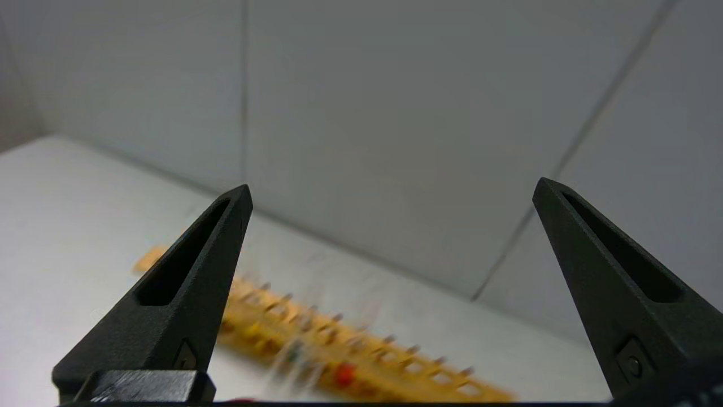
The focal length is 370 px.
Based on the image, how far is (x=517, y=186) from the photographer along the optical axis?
437 mm

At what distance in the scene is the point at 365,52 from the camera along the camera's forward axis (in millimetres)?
410

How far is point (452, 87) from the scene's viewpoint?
0.399m

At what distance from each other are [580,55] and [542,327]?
0.388 metres

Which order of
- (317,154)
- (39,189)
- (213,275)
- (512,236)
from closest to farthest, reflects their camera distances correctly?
(213,275)
(512,236)
(317,154)
(39,189)

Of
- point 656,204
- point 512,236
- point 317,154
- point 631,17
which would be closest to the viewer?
point 631,17

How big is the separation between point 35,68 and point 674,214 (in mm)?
917

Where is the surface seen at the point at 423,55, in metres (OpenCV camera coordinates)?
(0.063, -0.162, 0.391)

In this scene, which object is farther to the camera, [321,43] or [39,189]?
[39,189]

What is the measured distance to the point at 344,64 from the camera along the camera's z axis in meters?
0.425

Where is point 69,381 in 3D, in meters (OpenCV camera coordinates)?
(-0.050, 0.030, 0.062)

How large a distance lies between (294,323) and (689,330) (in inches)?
13.71

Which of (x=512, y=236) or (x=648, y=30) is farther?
(x=512, y=236)

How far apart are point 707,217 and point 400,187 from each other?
1.100 feet

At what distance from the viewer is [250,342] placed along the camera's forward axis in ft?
1.394

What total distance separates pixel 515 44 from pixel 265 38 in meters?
0.282

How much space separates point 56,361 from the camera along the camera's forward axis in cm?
38.0

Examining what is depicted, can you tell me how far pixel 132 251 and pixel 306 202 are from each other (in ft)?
0.822

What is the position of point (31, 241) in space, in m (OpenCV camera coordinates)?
(-0.441, 0.045, 0.484)

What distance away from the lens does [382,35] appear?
1.292 ft

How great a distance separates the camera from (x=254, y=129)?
0.523 metres

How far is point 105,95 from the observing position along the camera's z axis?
0.575 meters

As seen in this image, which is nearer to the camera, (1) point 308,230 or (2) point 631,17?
(2) point 631,17
